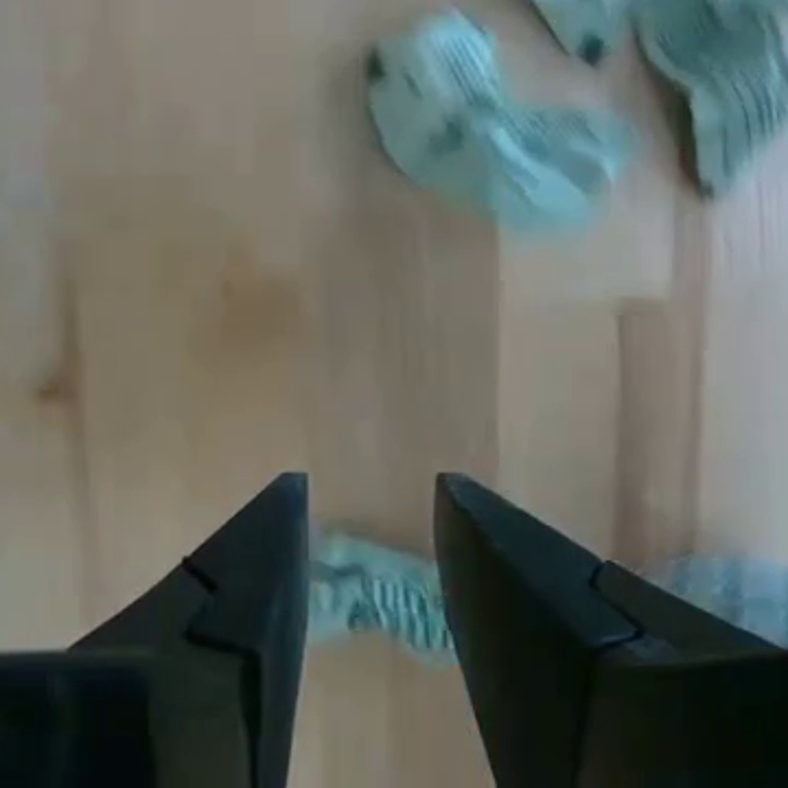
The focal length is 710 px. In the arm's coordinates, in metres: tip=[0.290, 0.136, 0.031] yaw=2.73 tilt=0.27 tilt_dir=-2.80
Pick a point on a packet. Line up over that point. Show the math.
Packet: at (379, 596)
Spot straight below the gripper: (330, 447)
Error right in the image ≈ 0.008 m
Error up in the image ≈ -0.029 m
Image right, in the arm's axes = (cos(yaw), sin(yaw)) = (cos(2.73), sin(2.73)) = (-0.916, 0.400)
Image up, in the arm's axes = (-sin(yaw), cos(yaw)) = (-0.400, -0.916)
Move = error right * image right + error up * image up = 0.008 * (-0.916, 0.400) + (-0.029) * (-0.400, -0.916) = (0.004, 0.030) m
Goal = tip + move = (0.290, 0.136) + (0.004, 0.030) = (0.294, 0.166) m
Length of the move = sqrt(0.004^2 + 0.030^2) = 0.030 m
Lined up before moving (within 0.02 m)? 0.030 >= 0.02, so no
